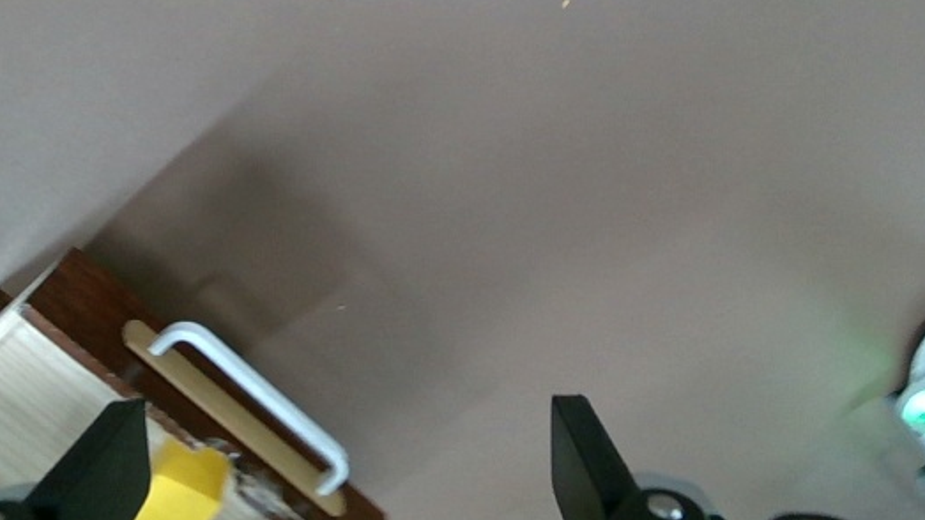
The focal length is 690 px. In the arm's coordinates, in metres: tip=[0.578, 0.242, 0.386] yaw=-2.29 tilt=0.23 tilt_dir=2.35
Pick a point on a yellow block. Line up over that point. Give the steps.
Yellow block: at (190, 480)
Spot straight below the gripper: (384, 65)
Offset right in the image ≈ -0.132 m
Offset up in the image ≈ -0.245 m
Image right, in the arm's axes = (cos(yaw), sin(yaw)) = (cos(-2.29), sin(-2.29)) = (-0.659, -0.752)
Image up, in the arm's axes = (-sin(yaw), cos(yaw)) = (0.752, -0.659)
Move = offset right × image right + offset up × image up = -0.132 × (-0.659, -0.752) + (-0.245) × (0.752, -0.659) = (-0.097, 0.261) m
Target = tip + move = (0.578, 0.242) + (-0.097, 0.261) = (0.481, 0.503) m
Length of the move = √((-0.097)² + 0.261²) = 0.278 m
Lined up before moving (within 0.02 m)? 0.278 ≥ 0.02, so no
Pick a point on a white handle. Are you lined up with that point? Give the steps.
White handle: at (183, 333)
Spot straight below the gripper: (384, 65)
Offset right in the image ≈ -0.131 m
Offset up in the image ≈ -0.142 m
Image right, in the arm's axes = (cos(yaw), sin(yaw)) = (cos(-2.29), sin(-2.29)) = (-0.659, -0.752)
Image up, in the arm's axes = (-sin(yaw), cos(yaw)) = (0.752, -0.659)
Move = offset right × image right + offset up × image up = -0.131 × (-0.659, -0.752) + (-0.142) × (0.752, -0.659) = (-0.020, 0.192) m
Target = tip + move = (0.578, 0.242) + (-0.020, 0.192) = (0.558, 0.434) m
Length of the move = √((-0.020)² + 0.192²) = 0.193 m
Lined up (within 0.02 m)? 0.193 ≥ 0.02, so no
